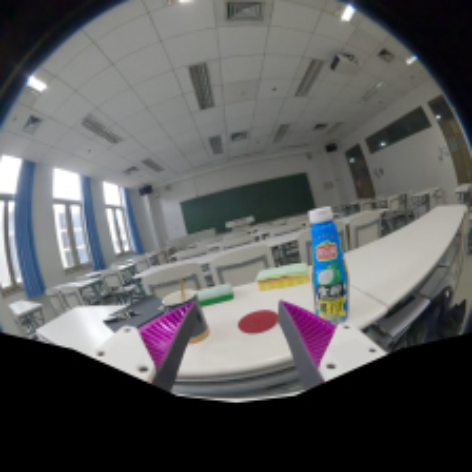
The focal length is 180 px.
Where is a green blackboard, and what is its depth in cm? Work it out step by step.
Location: (243, 205)
Opposite edges: (183, 218), (311, 191)
Size in pixels = √((311 − 183)² + (218 − 191)²) = 131 px
Physical size ≈ 448.4 cm
Depth = focal length × physical size ÷ size in pixels = 180 × 448.4 ÷ 131 = 616.1 cm
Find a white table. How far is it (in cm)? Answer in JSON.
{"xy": [232, 355], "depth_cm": 26.3}
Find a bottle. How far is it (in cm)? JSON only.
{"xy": [325, 264], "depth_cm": 25.4}
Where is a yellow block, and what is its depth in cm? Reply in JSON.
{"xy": [281, 279], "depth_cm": 50.5}
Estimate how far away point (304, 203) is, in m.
5.900
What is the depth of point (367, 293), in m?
0.303
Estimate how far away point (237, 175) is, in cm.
600.6
